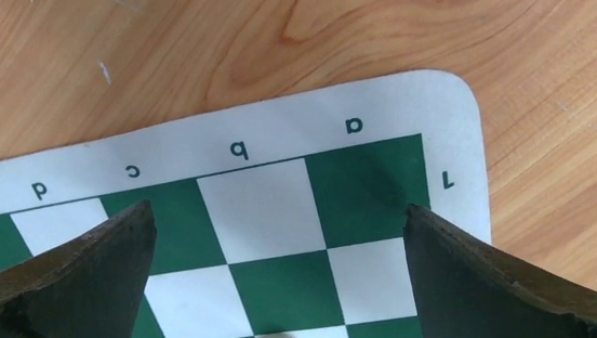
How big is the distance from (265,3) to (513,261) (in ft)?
0.298

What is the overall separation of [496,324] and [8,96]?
153 millimetres

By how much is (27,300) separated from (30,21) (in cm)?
9.8

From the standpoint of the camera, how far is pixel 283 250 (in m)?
0.169

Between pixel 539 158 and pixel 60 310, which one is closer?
pixel 60 310

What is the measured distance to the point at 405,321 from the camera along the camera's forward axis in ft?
0.593

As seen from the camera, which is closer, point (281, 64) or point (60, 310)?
point (60, 310)

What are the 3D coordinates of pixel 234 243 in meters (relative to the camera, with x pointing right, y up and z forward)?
(-0.023, -0.027, 0.169)

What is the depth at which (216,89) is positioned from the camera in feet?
0.469

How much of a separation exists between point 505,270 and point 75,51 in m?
0.131

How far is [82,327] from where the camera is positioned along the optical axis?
0.093 m

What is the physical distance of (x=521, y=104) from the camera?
139mm

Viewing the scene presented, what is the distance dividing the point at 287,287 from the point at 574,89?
115mm

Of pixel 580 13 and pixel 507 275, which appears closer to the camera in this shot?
pixel 507 275

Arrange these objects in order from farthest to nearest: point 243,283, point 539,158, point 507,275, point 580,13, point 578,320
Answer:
point 243,283 > point 539,158 > point 580,13 > point 507,275 > point 578,320

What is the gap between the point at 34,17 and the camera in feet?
0.445

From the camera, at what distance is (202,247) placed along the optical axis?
0.559 ft

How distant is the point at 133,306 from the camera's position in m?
0.127

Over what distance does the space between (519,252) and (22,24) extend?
0.582ft

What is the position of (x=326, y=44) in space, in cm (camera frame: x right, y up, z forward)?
(0.8, 3.6, 13.5)

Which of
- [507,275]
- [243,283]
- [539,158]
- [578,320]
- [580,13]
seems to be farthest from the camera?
[243,283]

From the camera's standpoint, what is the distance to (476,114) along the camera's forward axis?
0.462 ft

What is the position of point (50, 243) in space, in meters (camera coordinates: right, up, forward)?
(-0.094, -0.028, 0.174)
